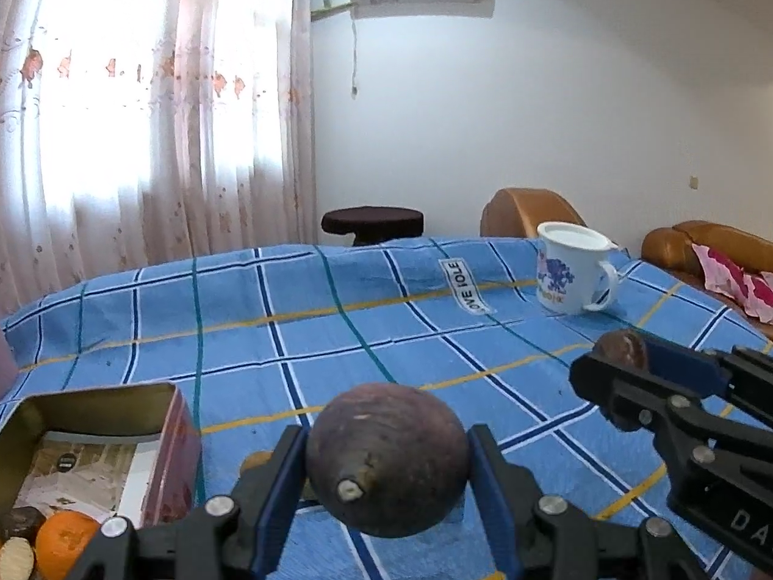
<question>How far apart, point to point, are the blue checked tablecloth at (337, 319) and the open pink tin at (178, 447)? Reply in plain English.</question>
<answer>As the crow flies, the blue checked tablecloth to the open pink tin is 23.7 cm.</answer>
<question>Determine whether the blue checked tablecloth or the large round purple fruit is closer to the camera. Reply in plain English.</question>
<answer>Comparing the blue checked tablecloth and the large round purple fruit, the smaller distance from the camera belongs to the large round purple fruit.</answer>
<question>In the real world, how wide is the large round purple fruit? Reply in plain English.</question>
<answer>Edge to edge, the large round purple fruit spans 4.8 cm.</answer>
<question>Estimate the distance between the camera and the open pink tin. Reply in plain English.</question>
<answer>The estimated depth of the open pink tin from the camera is 17.9 cm.</answer>
